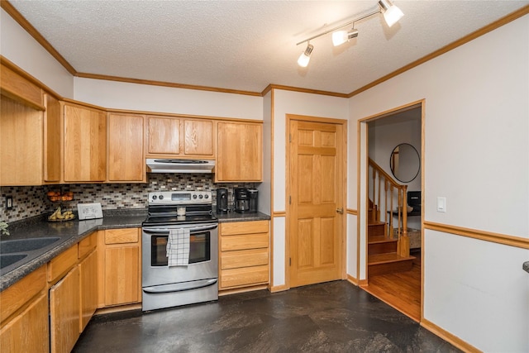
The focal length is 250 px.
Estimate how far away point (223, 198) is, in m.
3.33
